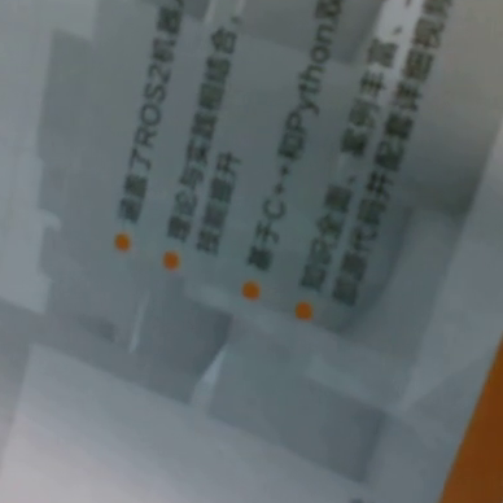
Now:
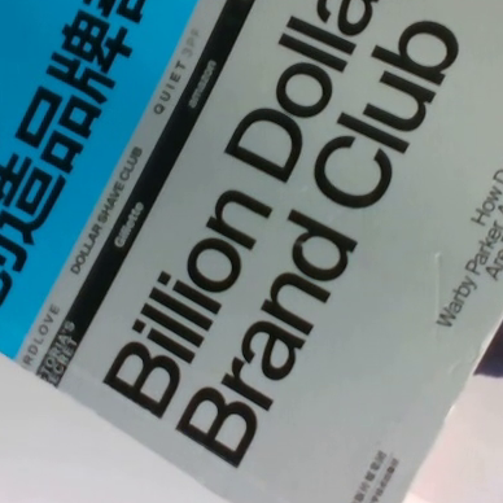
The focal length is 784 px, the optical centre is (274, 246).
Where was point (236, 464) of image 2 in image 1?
out of view
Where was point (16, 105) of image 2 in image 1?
out of view
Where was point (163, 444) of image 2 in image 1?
out of view
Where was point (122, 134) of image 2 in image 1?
out of view
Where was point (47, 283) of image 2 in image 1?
out of view
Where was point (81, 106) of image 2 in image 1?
out of view
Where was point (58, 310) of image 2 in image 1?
out of view
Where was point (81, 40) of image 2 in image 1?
out of view
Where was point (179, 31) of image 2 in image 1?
out of view
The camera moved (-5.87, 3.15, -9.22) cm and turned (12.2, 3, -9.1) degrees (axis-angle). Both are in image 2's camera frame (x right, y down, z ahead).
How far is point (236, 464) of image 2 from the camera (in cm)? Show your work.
Match in image 1: out of view, so can't triangulate
Estimated depth ≈ 22.9 cm
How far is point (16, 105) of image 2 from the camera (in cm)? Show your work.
Match in image 1: out of view, so can't triangulate
Estimated depth ≈ 26.1 cm
